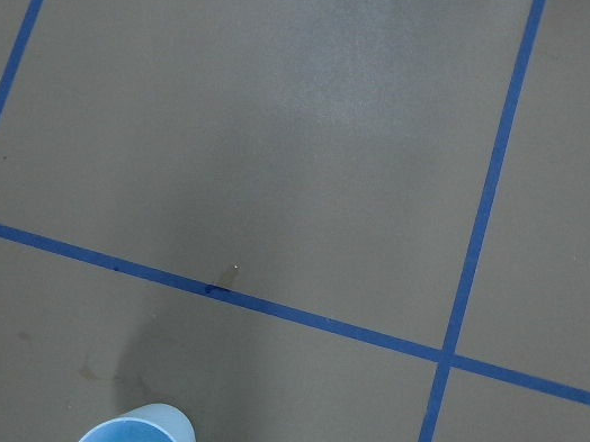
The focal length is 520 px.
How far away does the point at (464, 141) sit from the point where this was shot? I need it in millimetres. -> 419 mm, roughly.
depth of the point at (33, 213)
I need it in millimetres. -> That's 404 mm.
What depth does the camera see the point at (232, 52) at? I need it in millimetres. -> That's 422 mm.
